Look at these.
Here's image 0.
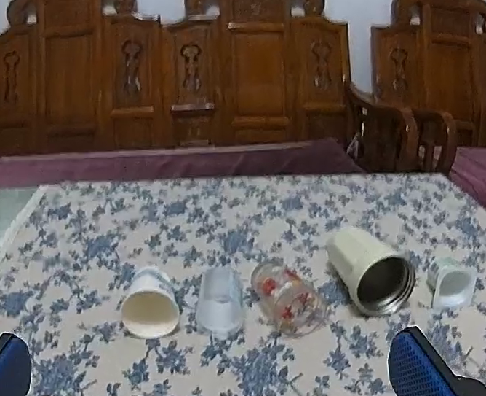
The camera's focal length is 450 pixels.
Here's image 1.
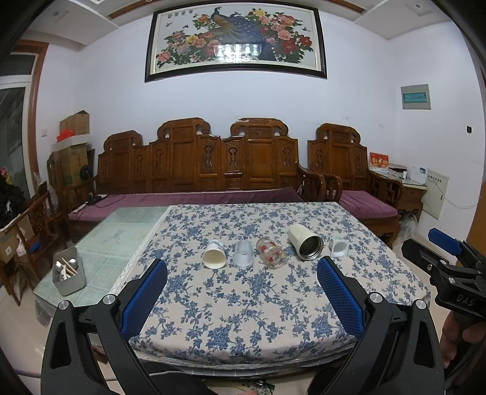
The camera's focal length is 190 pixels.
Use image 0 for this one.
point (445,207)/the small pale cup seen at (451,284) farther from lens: point (445,207)
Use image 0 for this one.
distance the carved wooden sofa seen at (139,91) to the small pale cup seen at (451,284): 1322 millimeters
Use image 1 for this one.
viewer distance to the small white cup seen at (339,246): 564 millimeters
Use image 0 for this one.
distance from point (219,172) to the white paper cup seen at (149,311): 889 millimeters
